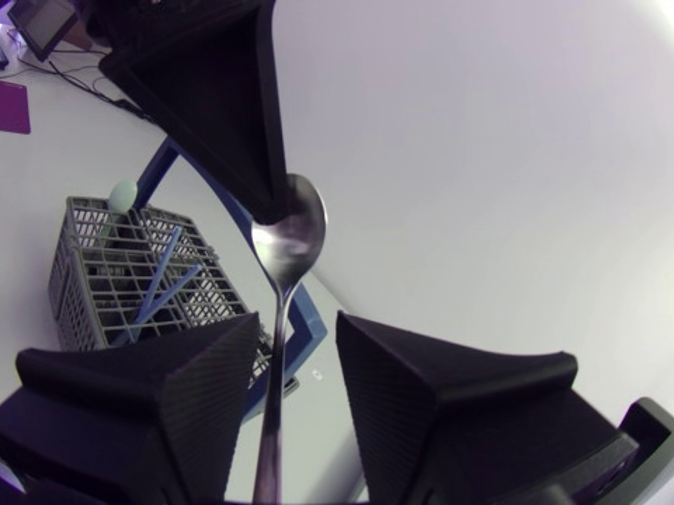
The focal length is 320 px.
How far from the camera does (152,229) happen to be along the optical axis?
0.254 meters

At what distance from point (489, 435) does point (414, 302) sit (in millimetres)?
682

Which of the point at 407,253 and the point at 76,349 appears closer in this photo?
the point at 76,349

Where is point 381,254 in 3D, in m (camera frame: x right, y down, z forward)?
(0.101, 0.005, 0.722)

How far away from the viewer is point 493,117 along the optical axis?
603 mm

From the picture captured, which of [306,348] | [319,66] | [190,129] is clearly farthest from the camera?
[319,66]

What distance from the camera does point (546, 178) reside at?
57.3 centimetres

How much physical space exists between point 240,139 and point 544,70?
791 millimetres

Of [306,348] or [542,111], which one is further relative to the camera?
[542,111]

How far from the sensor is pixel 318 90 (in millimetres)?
747

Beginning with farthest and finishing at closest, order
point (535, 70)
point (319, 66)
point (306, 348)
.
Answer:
point (319, 66), point (535, 70), point (306, 348)

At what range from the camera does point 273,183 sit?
91mm

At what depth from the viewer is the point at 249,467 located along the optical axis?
266 mm

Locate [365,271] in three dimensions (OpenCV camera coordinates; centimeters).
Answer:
(6.7, 4.4, 73.7)

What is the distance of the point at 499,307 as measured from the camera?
63.2 centimetres

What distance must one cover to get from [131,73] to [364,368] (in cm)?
9.8

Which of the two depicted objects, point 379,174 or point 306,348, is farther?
point 379,174

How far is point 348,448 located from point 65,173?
60.4cm

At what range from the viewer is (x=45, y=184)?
1.020 ft

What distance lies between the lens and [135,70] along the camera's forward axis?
0.057 meters

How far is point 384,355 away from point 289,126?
31.72 inches

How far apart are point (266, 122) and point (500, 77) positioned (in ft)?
2.417

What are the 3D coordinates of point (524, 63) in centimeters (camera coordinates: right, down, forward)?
(45.4, -42.6, 55.5)
